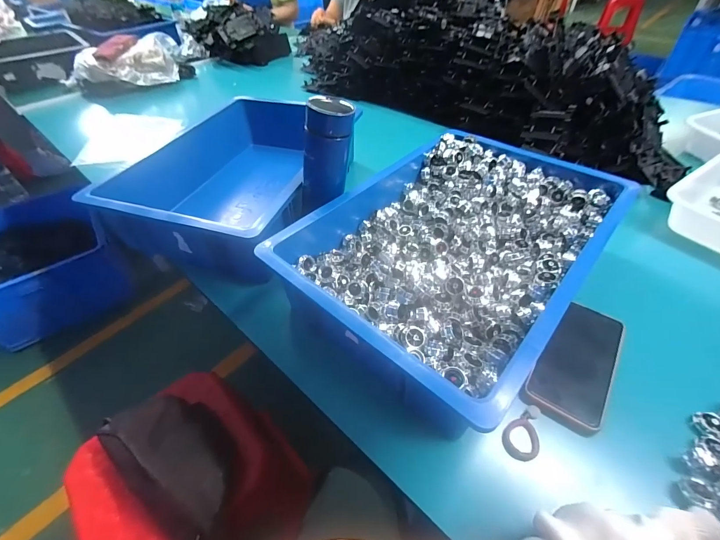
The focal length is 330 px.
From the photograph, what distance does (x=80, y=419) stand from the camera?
1.163 m

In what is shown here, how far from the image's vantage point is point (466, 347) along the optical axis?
13.66 inches

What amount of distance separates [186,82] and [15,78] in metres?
0.650

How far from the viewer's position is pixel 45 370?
1.315 meters

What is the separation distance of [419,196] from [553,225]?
0.207 metres

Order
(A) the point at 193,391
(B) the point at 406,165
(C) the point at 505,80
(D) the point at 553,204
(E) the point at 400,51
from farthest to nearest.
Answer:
(E) the point at 400,51 → (C) the point at 505,80 → (A) the point at 193,391 → (B) the point at 406,165 → (D) the point at 553,204

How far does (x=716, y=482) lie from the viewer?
0.313 m

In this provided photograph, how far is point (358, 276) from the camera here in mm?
467

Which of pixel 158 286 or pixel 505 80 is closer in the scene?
pixel 505 80

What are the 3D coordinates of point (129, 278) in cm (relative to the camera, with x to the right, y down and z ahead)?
(-103.6, 3.9, 149.0)

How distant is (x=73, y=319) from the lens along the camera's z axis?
1.489m

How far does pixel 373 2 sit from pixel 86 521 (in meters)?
1.415

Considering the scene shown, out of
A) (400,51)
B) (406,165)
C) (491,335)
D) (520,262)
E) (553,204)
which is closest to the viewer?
(491,335)

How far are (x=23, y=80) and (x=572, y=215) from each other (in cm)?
196.4

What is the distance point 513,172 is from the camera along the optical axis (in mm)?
539

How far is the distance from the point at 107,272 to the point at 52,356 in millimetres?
478

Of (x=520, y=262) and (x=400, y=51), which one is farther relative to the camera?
(x=400, y=51)

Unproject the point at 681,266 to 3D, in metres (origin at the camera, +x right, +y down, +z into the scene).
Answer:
(0.588, -0.006, 0.607)

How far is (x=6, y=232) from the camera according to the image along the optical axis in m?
1.673

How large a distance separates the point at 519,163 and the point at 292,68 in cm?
140.6

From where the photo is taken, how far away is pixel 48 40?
1.672m

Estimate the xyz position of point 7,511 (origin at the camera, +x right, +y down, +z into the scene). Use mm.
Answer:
(-1090, 746, 1023)

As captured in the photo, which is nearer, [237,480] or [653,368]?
[237,480]
